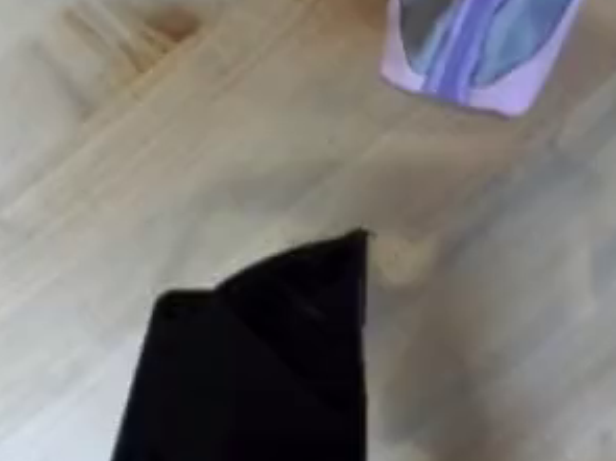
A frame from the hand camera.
- At what distance from the camera does the spot at pixel 117,268 appear?
- 0.366 meters
- What's the 3D distance the spot at pixel 97,84 to the spot at pixel 46,378?
- 0.140 meters
- Estimate the true distance between the spot at pixel 117,268 and the spot at pixel 577,172.
- 0.221 meters
- Say whether the spot at pixel 46,378 is located less than 0.2 meters from the camera that shot this. (yes/no)
- No
- How far away from the viewer does the spot at pixel 57,257 sit?
- 0.368 meters
